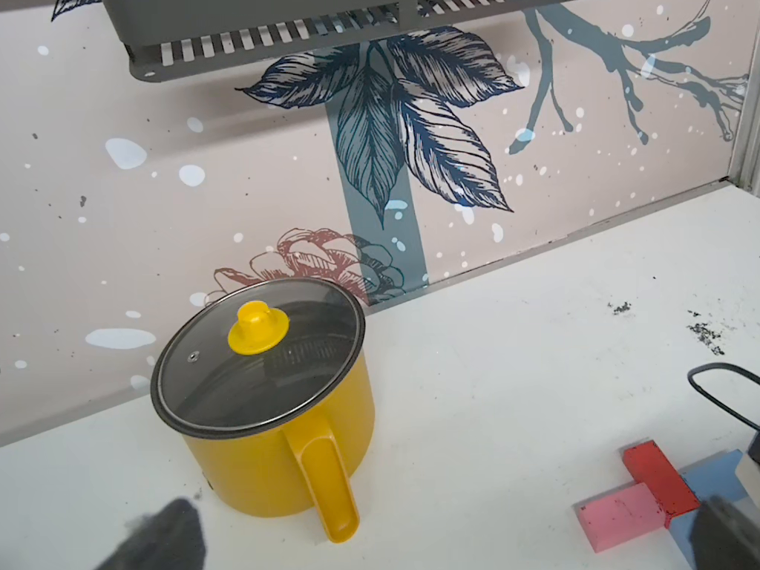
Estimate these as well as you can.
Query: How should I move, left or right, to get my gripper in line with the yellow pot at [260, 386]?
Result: left
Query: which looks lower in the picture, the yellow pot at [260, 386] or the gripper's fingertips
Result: The gripper's fingertips
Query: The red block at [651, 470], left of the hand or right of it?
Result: right
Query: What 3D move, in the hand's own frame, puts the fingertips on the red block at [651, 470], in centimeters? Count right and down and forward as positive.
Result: (17.3, 26.2, 22.6)
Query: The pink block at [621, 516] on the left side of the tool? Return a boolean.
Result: False
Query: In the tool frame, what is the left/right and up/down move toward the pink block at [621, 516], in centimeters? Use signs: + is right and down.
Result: (13.9, 26.9)
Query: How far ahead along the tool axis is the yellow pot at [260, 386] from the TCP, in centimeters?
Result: 22.7
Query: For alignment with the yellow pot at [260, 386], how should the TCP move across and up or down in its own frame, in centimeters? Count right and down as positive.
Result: (-13.7, 17.7)
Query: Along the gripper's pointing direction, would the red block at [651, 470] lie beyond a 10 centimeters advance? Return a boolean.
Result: True
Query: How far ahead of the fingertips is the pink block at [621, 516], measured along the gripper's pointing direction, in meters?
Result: 0.192
